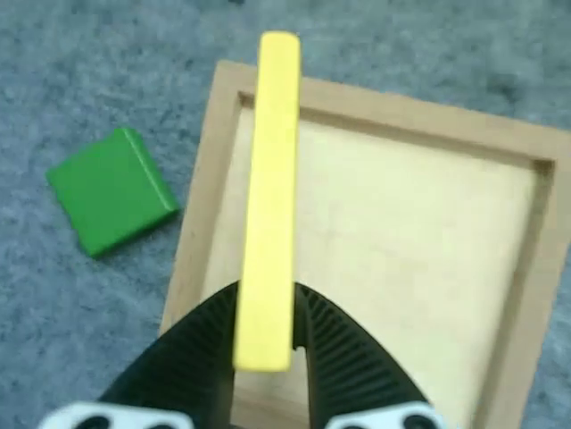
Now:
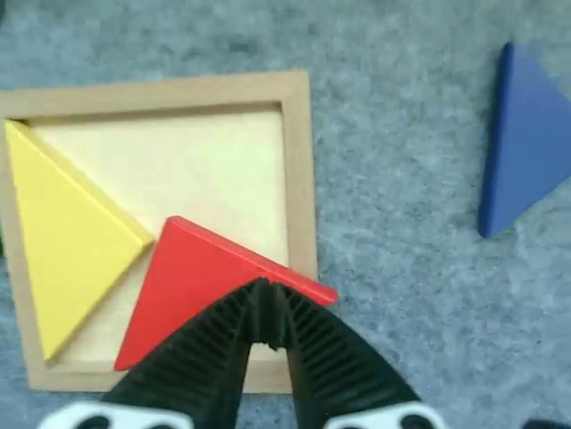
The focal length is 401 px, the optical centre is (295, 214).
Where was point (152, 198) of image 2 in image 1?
[350, 218]
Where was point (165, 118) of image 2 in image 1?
[397, 138]
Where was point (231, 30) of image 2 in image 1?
[495, 70]
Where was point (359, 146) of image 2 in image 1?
out of view
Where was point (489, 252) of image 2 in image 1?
out of view
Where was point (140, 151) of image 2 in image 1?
[356, 165]
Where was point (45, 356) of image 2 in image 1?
hidden
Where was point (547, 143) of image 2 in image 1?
out of view
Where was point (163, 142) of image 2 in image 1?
[385, 162]
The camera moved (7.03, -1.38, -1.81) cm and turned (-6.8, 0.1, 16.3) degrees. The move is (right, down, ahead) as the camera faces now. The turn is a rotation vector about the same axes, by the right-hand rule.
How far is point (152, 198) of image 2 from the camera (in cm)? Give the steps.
Same point in image 1: (350, 218)
Lens distortion: small
With the camera's turn undone = (350, 218) rotated by (6.8, -0.1, -16.3) degrees = (342, 155)
Shift in x = 342 - 152 = 190 px
Pixels from centre = 342 - 295 = 47 px
Depth = (focal length * move right - pixels from centre * move ahead) / shift = (401 * 7.03 - 47 * (-1.81)) / 190 = (2819.03 - (-85.07)) / 190 = 2904.1 / 190 = 15.3 cm
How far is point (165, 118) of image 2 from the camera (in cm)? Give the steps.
Same point in image 1: (397, 138)
Lens distortion: small
With the camera's turn undone = (397, 138) rotated by (6.8, -0.1, -16.3) degrees = (367, 61)
Shift in x = 367 - 165 = 202 px
Pixels from centre = 367 - 295 = 72 px
Depth = (focal length * move right - pixels from centre * move ahead) / shift = (401 * 7.03 - 72 * (-1.81)) / 202 = (2819.03 - (-130.32)) / 202 = 2949.35 / 202 = 14.6 cm
